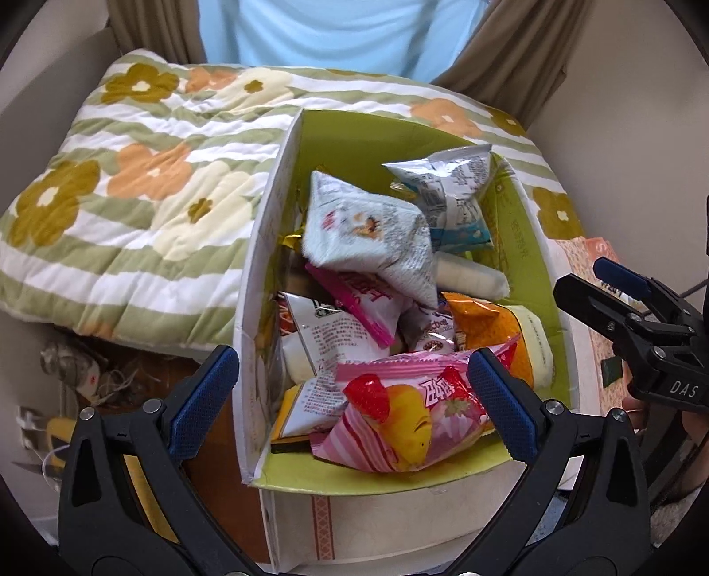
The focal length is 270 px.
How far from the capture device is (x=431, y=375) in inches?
5.39

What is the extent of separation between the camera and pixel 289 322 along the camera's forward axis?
0.705 ft

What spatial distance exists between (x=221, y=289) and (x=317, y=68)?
982mm

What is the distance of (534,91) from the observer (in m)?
0.968

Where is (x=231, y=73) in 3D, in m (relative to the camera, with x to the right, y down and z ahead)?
(-0.501, -0.819, 0.809)

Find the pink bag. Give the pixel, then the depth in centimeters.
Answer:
(408, 421), 11.8 centimeters

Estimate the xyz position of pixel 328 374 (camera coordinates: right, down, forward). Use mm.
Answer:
(-20, 76, 198)

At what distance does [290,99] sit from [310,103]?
7.8 cm

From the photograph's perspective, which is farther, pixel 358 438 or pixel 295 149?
pixel 295 149

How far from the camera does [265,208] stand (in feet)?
0.624

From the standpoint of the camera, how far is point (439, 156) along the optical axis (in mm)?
261

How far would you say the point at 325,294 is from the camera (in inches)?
9.45

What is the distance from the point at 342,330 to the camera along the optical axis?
0.689 ft

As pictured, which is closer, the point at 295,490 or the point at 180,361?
the point at 295,490

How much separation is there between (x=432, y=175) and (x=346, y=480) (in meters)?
0.264

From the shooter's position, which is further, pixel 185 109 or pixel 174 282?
pixel 185 109

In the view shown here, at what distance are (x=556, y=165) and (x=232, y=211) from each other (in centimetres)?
138.8

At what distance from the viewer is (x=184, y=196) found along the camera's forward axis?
0.559 meters
